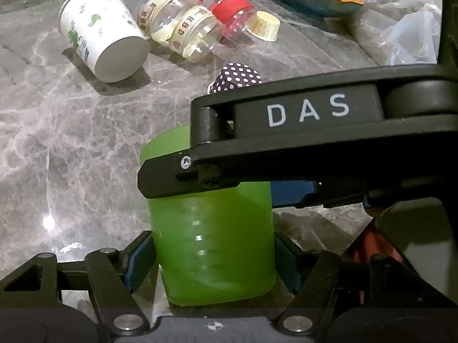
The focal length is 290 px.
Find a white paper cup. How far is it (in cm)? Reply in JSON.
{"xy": [96, 20], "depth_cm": 19.3}
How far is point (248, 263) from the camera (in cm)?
12.1
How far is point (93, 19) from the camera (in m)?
0.193
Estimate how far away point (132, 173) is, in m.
0.189
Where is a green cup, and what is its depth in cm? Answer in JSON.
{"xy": [213, 239], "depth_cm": 11.9}
